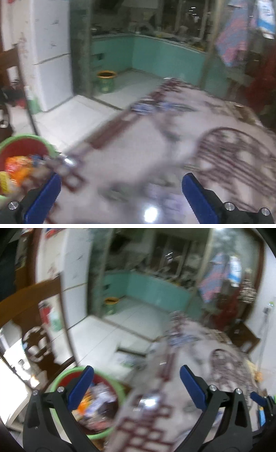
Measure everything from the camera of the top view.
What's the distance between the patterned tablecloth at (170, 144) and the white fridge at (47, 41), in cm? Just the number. 153.7
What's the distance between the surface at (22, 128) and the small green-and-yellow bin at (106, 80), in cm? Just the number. 121.0
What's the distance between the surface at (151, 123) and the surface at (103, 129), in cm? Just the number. 13.4
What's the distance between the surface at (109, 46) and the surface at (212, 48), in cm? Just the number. 162.3
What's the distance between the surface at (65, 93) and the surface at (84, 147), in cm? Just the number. 166.9
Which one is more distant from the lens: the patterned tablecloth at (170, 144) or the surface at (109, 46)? surface at (109, 46)
